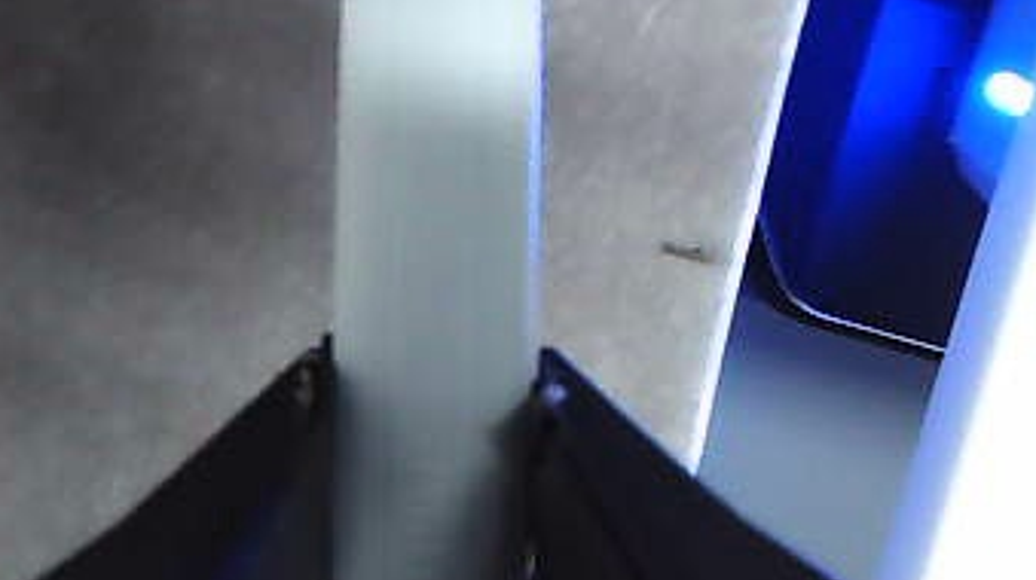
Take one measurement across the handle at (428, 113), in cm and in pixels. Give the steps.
Real size ≈ 1.7 cm
Edges: (340, 111), (538, 116)
Size in the image = √((538 - 340)² + (116 - 111)²) = 198 px
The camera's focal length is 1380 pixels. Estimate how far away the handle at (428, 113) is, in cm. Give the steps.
Depth = focal length × real size / size in the image = 1380 × 1.7 / 198 = 11.8 cm
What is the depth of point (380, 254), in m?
0.12
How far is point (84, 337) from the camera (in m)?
0.24
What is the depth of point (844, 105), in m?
0.91
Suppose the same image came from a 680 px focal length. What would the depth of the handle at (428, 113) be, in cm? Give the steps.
Depth = focal length × real size / size in the image = 680 × 1.7 / 198 = 5.8 cm
